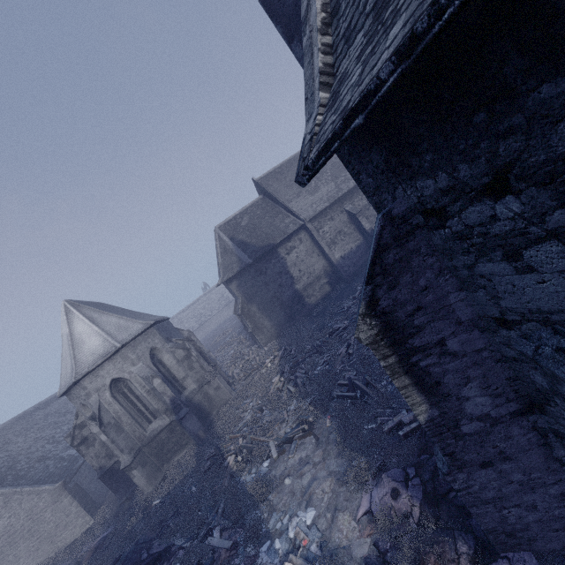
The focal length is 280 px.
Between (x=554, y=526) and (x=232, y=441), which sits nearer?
(x=554, y=526)

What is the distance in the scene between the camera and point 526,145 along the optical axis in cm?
209

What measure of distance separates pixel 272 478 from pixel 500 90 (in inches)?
480

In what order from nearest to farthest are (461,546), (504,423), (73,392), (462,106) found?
(462,106) < (504,423) < (461,546) < (73,392)

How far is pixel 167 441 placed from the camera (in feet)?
54.9

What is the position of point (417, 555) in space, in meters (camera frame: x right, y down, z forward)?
(2.63, 5.34, 5.52)

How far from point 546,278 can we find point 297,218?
24059 mm

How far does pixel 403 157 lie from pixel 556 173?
1.26 m

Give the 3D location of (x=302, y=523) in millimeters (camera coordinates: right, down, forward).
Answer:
(562, 6803, 7988)

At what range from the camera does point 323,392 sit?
41.6ft

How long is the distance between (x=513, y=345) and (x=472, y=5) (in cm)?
335

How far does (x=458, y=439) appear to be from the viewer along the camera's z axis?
4.17 meters

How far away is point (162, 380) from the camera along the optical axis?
17391mm

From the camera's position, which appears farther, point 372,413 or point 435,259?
point 372,413

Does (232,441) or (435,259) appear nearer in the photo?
(435,259)

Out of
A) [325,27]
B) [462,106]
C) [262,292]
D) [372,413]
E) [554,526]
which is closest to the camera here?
[462,106]

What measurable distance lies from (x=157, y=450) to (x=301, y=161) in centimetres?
1880

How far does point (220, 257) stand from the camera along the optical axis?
2609 cm

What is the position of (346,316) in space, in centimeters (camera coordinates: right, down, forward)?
(428, 227, 1888)

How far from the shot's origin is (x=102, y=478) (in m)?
16.7

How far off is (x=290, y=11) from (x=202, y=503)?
16.1 m

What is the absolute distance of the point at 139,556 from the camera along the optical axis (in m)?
10.6

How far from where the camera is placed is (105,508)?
695 inches
